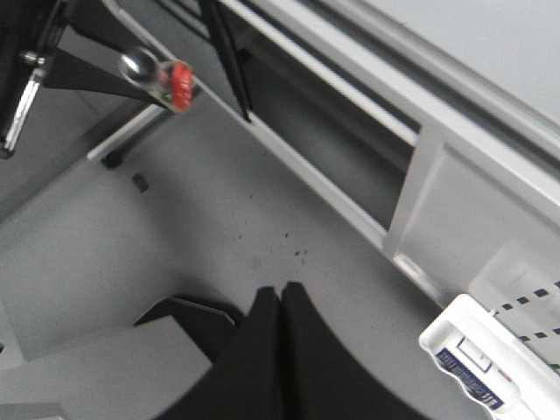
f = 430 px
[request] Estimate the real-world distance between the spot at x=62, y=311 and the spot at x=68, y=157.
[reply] 39.8 centimeters
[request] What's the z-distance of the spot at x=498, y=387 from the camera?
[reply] 47.5 centimeters
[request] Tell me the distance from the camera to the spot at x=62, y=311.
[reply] 106.3 centimeters
